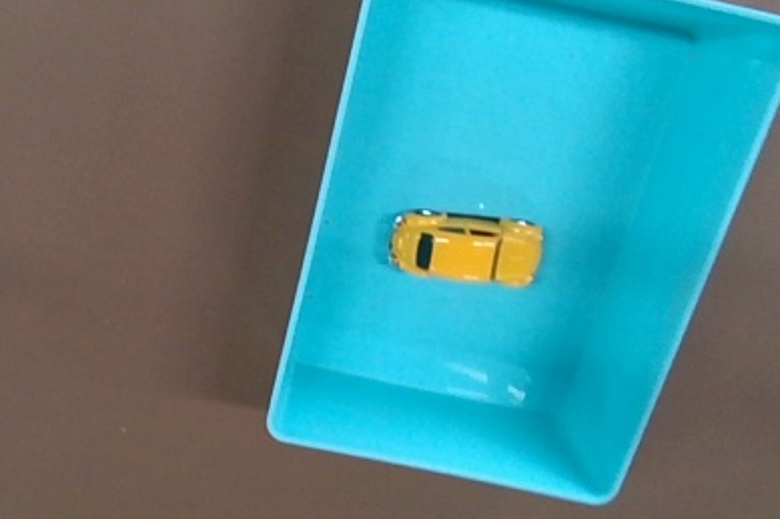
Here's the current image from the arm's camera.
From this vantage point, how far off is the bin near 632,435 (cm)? Somewhere near 49.7 centimetres.
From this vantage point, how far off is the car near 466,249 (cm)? Somewhere near 53.1 centimetres.
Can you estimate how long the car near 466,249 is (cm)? Maybe 10.5 centimetres.
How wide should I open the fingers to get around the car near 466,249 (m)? I'd put it at 0.045 metres.
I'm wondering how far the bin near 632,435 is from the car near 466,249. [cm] Roughly 16.0 centimetres in a straight line.
